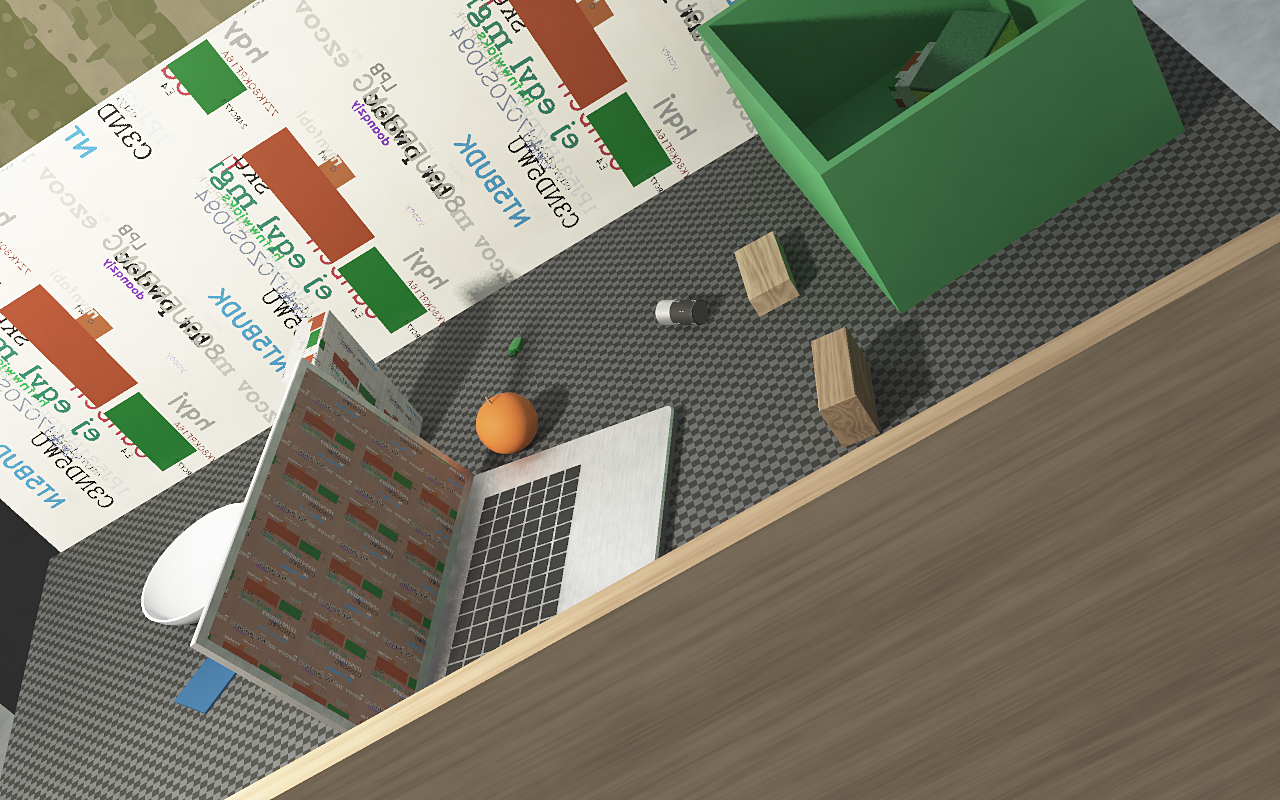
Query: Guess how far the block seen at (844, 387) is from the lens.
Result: 4.5 ft
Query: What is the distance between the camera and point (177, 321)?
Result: 6.3 ft
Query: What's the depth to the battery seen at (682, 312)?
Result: 5.3 ft
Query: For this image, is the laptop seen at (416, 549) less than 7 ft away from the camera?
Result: Yes
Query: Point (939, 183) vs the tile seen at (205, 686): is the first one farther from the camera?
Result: No
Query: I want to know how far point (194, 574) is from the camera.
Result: 5.9 ft
